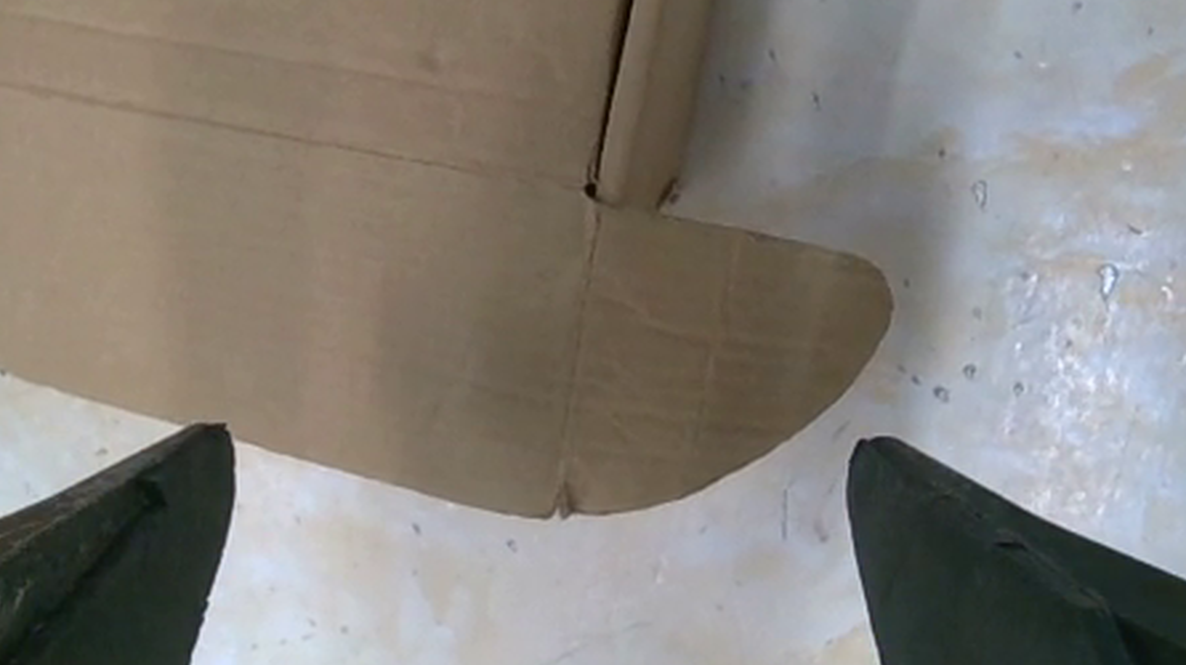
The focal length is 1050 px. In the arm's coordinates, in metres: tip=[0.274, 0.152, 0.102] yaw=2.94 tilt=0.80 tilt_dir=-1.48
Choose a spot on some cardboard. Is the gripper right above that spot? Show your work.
Cardboard: pixel (168, 38)
Spot straight below the gripper: (581, 427)
Gap right in the picture ≈ -0.074 m
Gap up in the picture ≈ 0.066 m
Picture right, in the arm's axes = (cos(yaw), sin(yaw)) = (cos(2.94), sin(2.94)) = (-0.980, 0.200)
Picture up, in the arm's axes = (-sin(yaw), cos(yaw)) = (-0.200, -0.980)
Move = gap right · picture right + gap up · picture up = -0.074 · (-0.980, 0.200) + 0.066 · (-0.200, -0.980) = (0.059, -0.079) m
Target = tip + move = (0.274, 0.152) + (0.059, -0.079) = (0.333, 0.073) m
Distance to move = √(0.059² + (-0.079)²) = 0.099 m
Lined up (within 0.02 m)? 0.099 ≥ 0.02, so no
